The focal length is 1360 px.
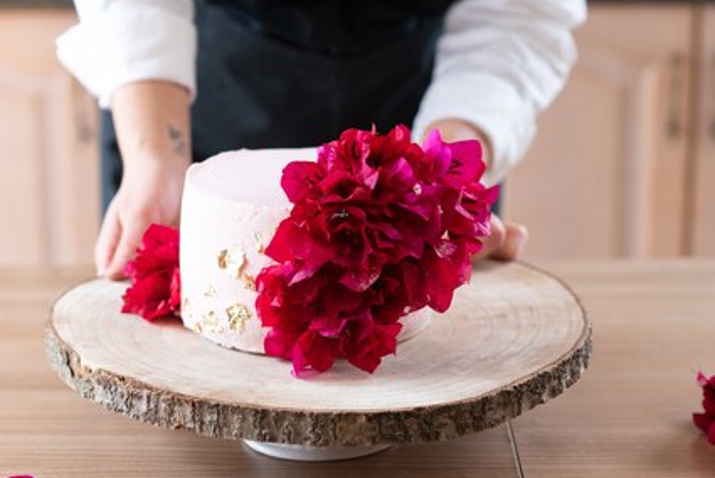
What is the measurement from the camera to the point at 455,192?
87 centimetres

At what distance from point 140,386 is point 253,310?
103mm

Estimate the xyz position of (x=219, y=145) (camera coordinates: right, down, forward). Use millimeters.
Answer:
(-169, -114, 1663)

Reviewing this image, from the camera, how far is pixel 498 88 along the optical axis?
1.44m

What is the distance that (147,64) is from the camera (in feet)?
4.26

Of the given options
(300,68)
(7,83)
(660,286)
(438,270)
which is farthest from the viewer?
(7,83)

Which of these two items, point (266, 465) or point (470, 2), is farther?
point (470, 2)

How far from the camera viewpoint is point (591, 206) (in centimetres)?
245

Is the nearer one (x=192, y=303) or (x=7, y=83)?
(x=192, y=303)

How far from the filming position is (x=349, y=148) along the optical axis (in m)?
0.86

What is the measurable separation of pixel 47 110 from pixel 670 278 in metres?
1.35

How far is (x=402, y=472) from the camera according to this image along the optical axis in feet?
3.05

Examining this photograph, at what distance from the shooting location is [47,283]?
1.37 metres

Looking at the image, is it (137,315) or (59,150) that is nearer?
(137,315)

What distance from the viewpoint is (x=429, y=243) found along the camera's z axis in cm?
87

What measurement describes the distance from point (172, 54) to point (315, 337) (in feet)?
1.73

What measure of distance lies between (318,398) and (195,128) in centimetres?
87

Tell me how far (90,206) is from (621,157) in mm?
949

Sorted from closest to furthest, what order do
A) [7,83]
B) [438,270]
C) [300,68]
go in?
[438,270] < [300,68] < [7,83]

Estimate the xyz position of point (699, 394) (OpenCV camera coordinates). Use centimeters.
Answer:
(27, 12, 108)

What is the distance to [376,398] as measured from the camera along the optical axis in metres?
0.85

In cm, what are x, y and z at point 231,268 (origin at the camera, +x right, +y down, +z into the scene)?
(-9, 2, 93)

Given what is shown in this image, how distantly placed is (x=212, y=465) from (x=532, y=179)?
1562 mm
